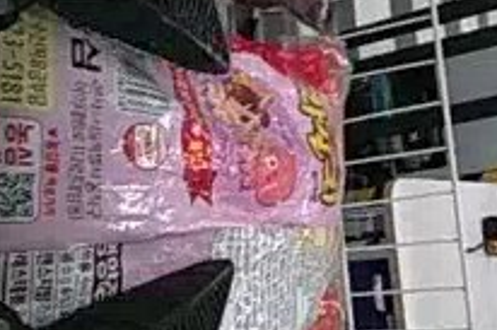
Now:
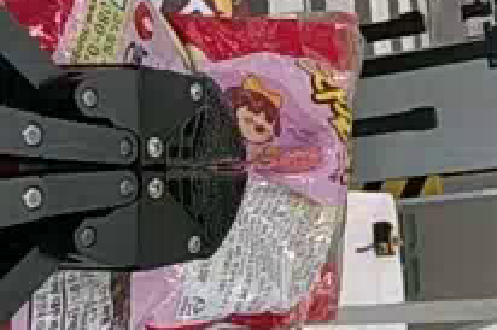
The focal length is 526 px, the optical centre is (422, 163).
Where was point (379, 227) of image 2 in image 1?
[489, 223]
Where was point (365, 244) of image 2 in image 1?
[475, 243]
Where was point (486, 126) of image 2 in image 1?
out of view
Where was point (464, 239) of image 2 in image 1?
out of view
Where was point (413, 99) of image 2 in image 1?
out of view
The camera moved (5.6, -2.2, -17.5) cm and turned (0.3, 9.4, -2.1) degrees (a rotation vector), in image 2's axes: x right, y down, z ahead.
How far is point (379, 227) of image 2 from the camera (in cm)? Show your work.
Same point in image 1: (489, 223)
Lens distortion: small
With the camera's turn undone = (489, 223) rotated by (-0.3, -9.4, 2.1) degrees = (400, 226)
Disparity in x = 400 − 379 = 21 px
Pixels from centre = 400 − 422 = -22 px
Depth = (focal length × move right − pixels from centre × move ahead) / disparity = (526 × 5.6 − (-22) × (-17.5)) / 21 = (2945.6 − 385) / 21 = 2560.6 / 21 = 121.9 cm
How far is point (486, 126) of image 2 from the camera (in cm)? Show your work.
Same point in image 1: out of view, so can't triangulate
Depth ≈ 166.7 cm
